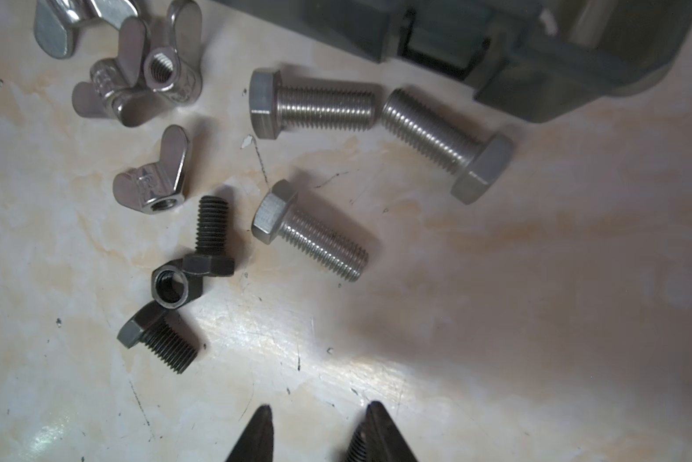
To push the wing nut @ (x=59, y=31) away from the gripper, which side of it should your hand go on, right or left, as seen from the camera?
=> Right
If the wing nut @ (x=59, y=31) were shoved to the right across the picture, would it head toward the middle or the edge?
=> The middle
